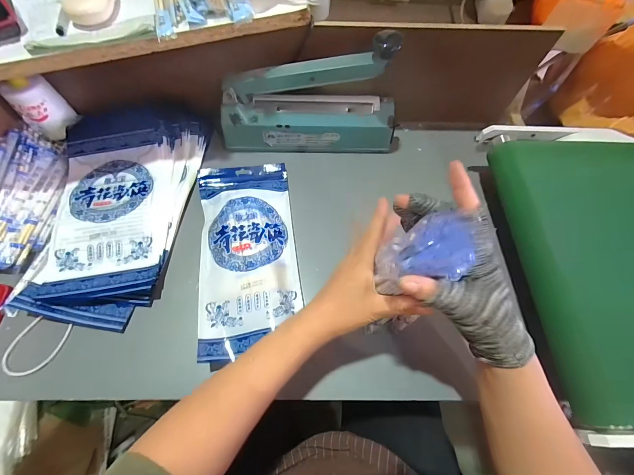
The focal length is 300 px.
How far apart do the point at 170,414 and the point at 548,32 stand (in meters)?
0.711

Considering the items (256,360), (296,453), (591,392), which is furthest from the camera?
(591,392)

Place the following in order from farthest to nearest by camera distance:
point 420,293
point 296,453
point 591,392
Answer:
point 591,392, point 296,453, point 420,293

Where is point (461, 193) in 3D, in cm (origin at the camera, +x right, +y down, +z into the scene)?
(12.4, -3.8, 25.5)

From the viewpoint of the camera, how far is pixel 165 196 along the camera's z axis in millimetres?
488

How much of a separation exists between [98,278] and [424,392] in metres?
0.469

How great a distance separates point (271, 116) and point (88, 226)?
1.100 ft

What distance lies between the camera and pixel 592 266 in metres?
0.568

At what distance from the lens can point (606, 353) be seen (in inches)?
21.49

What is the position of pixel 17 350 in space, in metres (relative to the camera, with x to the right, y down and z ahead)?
(-0.403, 0.152, 0.397)

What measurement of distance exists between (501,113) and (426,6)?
24.2 centimetres

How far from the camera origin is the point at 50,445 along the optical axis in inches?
23.04

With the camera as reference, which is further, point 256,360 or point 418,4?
point 418,4

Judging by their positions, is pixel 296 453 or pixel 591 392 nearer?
pixel 296 453

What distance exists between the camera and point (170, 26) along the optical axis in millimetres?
380

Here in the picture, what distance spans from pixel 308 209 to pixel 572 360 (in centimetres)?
61.1

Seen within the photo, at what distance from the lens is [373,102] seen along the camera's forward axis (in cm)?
49.9

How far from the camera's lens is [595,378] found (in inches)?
22.18

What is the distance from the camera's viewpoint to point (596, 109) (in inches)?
19.96

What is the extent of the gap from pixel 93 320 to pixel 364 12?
66.3 cm

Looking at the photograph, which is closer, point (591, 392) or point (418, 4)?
point (418, 4)

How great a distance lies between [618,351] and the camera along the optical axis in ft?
1.737

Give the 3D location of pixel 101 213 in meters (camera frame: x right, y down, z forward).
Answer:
(-0.337, -0.038, 0.463)
